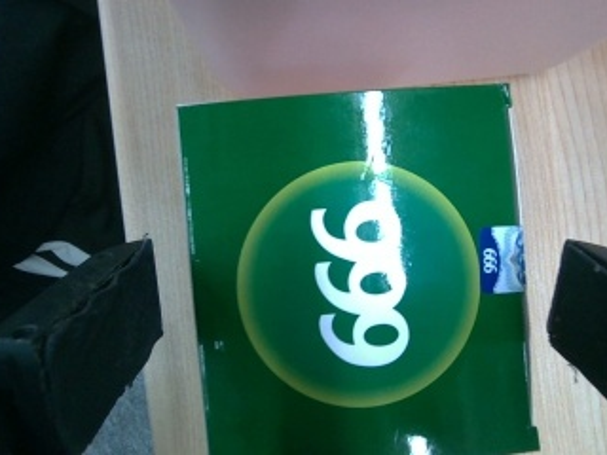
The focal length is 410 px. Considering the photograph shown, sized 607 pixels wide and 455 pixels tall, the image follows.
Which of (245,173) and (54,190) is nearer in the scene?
(245,173)

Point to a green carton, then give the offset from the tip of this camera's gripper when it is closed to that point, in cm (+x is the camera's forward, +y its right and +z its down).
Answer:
[355, 285], offset (-2.1, -0.1, 0.6)

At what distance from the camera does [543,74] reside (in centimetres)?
16.8

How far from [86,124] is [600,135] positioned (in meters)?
0.25

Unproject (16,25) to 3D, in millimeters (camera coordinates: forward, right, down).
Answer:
(167, -114, -80)

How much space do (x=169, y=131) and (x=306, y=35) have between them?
0.07m

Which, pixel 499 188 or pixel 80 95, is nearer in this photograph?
pixel 499 188

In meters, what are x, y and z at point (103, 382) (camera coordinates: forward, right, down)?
(0.069, -0.033, 0.026)

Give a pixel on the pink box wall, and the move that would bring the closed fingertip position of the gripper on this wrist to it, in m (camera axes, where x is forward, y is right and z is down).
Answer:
[408,36], offset (0.006, 0.018, -0.062)

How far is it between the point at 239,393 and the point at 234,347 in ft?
0.03

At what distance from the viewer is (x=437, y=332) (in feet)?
0.30

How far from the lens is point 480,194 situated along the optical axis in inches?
3.60

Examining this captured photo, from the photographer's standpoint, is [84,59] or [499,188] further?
[84,59]

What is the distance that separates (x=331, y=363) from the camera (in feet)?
0.30

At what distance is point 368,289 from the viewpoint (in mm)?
91

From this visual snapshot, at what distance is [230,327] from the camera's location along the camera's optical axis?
0.09 meters

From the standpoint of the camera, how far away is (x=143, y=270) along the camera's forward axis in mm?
82

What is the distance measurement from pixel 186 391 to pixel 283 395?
3.46 inches

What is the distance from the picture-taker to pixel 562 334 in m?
0.08
